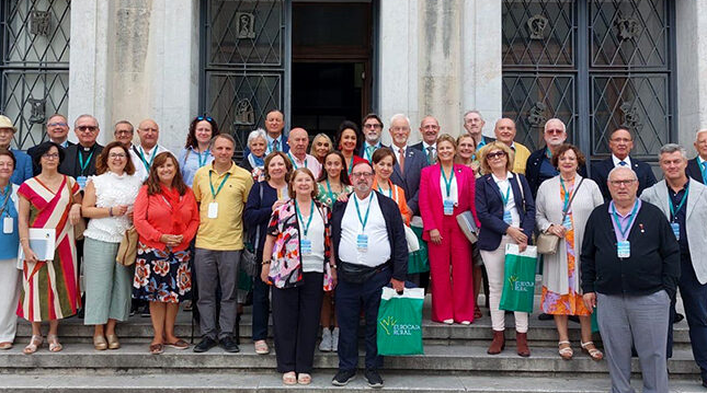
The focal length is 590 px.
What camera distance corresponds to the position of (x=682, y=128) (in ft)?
28.6

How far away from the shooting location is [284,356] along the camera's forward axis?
5.18 metres

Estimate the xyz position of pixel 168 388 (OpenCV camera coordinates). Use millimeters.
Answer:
(-1578, 1633, 4970)

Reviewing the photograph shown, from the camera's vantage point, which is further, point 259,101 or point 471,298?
point 259,101

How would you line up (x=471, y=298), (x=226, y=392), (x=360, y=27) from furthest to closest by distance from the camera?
(x=360, y=27)
(x=471, y=298)
(x=226, y=392)

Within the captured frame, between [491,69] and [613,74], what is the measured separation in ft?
6.89

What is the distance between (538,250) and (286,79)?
15.4 ft

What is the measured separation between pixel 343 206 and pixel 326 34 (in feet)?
21.8

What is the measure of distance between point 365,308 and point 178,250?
6.00 ft

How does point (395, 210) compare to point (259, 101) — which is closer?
point (395, 210)

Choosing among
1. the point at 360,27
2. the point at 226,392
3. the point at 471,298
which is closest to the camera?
the point at 226,392

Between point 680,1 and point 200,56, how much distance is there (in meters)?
7.11

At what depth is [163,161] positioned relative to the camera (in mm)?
5429

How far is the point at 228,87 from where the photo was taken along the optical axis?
8738 mm

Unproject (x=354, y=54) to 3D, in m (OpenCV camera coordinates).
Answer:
(0.02, -2.59, 10.68)

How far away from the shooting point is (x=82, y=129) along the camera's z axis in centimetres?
602

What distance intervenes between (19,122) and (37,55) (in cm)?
104

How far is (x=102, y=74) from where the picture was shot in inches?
313

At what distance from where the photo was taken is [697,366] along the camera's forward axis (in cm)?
545

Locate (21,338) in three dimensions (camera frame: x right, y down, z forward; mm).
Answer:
(-3277, 1406, 5703)

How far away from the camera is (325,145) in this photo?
606 centimetres

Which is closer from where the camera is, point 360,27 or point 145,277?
point 145,277

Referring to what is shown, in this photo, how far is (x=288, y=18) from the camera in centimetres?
879
